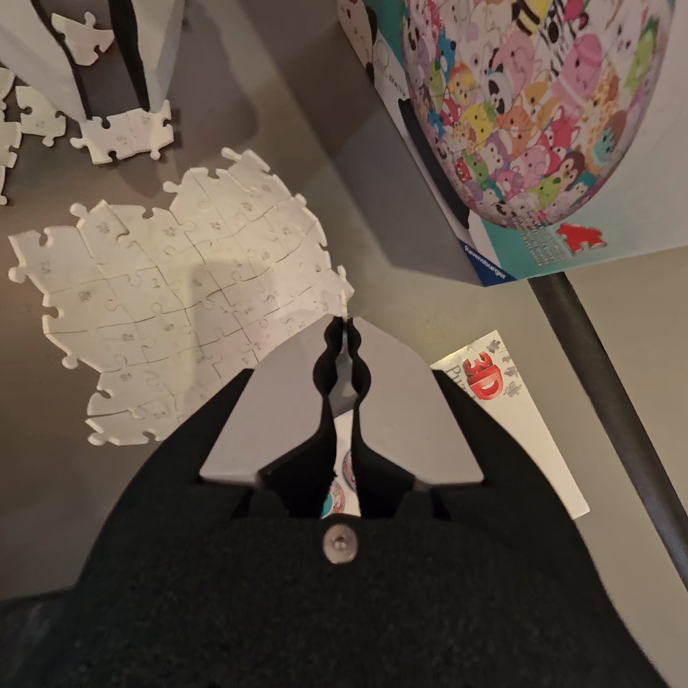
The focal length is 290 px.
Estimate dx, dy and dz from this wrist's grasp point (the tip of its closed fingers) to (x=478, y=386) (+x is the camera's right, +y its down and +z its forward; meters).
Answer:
(0.094, 0.040, 0.057)

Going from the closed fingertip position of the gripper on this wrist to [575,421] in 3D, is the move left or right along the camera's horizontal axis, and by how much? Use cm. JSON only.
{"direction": "right", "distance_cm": 16.2}

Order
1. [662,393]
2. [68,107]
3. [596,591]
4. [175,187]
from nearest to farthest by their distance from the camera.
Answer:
[596,591]
[68,107]
[175,187]
[662,393]

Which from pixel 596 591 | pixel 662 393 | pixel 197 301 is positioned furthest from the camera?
pixel 662 393

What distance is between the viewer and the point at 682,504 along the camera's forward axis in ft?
0.674

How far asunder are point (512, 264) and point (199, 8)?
246 mm

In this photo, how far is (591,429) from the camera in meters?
0.202

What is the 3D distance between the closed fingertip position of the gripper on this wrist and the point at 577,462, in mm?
200

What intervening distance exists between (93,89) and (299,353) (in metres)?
0.233

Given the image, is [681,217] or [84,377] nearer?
[681,217]

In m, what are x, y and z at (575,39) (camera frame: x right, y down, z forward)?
(0.061, -0.080, 0.076)

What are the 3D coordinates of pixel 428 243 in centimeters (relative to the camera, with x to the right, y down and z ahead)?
(5.6, -6.7, 19.2)

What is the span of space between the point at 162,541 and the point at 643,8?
14.6cm

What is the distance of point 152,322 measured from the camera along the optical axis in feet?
0.508

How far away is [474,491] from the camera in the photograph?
61 mm

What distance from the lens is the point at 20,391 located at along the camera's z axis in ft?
0.661

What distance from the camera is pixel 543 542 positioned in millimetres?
53

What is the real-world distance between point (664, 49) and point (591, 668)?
0.115 metres

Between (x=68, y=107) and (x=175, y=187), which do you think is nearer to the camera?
(x=68, y=107)

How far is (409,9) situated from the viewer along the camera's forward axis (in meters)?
0.122

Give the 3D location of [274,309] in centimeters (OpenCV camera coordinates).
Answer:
(-4.4, -2.2, 18.2)

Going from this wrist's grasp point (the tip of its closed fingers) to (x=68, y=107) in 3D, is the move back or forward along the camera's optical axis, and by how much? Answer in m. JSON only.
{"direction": "back", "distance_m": 0.046}

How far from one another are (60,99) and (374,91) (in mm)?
164

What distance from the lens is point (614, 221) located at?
0.092 metres

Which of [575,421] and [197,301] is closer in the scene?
[197,301]

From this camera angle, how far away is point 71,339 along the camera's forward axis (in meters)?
0.128

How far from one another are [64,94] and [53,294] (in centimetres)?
7.4
